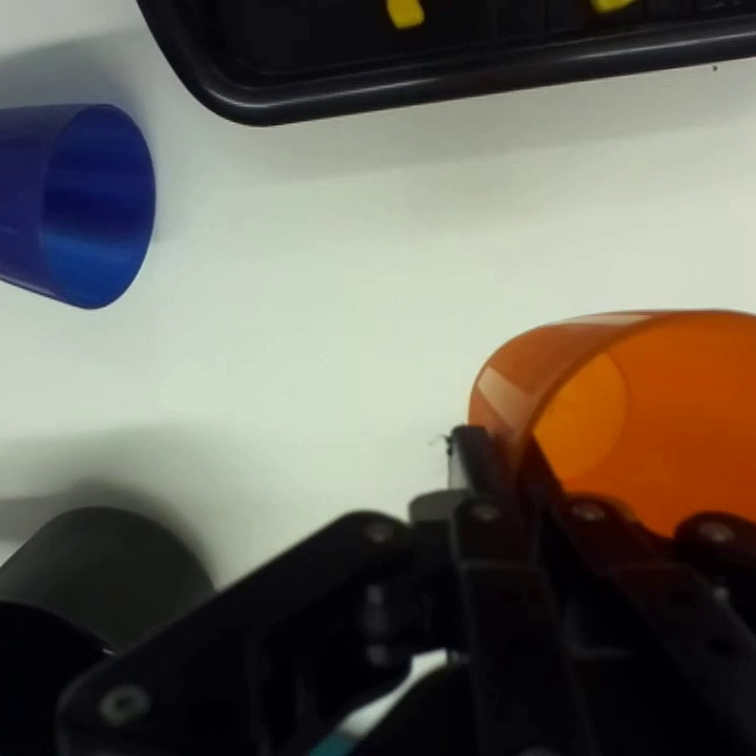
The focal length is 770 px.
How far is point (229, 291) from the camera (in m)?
0.35
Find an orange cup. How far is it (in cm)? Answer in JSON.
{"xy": [691, 413], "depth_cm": 20.1}
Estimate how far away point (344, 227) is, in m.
0.33
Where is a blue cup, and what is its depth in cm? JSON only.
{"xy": [23, 182], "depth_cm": 26.4}
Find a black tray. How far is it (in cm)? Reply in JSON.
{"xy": [280, 61], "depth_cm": 29.9}
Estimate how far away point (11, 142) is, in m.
0.27
